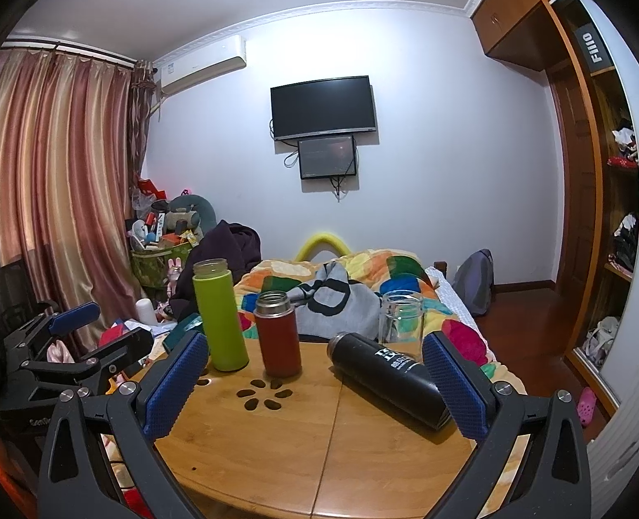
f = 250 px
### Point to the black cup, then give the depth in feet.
(387,374), 0.9 feet

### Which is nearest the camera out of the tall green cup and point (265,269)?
The tall green cup.

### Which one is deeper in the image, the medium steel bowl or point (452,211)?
No medium steel bowl in view.

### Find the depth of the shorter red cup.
~1.1 feet.

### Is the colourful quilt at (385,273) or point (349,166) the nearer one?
The colourful quilt at (385,273).

